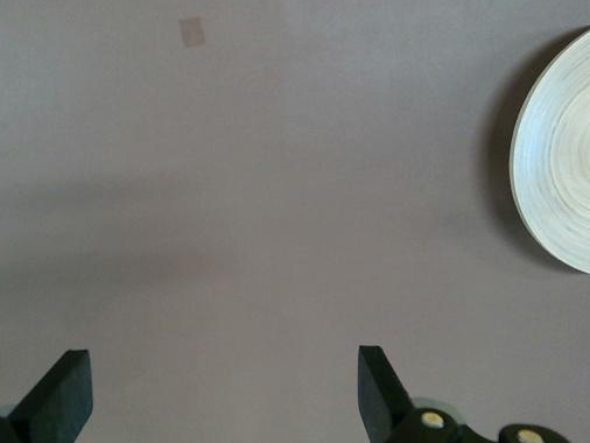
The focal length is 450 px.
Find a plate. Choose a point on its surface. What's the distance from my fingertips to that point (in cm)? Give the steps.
Where the fingertips would meet: at (227, 356), depth ≈ 16.4 cm
Plate: at (569, 133), depth ≈ 50.3 cm
Forward = object depth - fingertip depth = 50.3 - 16.4 = 33.9 cm
Right of the fingertips ≈ 36.3 cm
Down from the fingertips ≈ -12.1 cm
Total distance = √(forward² + right² + down²) = √(33.9² + 36.3² + (-12.1)²) = 51.1 cm
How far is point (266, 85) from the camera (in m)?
0.504
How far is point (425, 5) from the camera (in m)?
0.494
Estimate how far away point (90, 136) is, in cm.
50.9
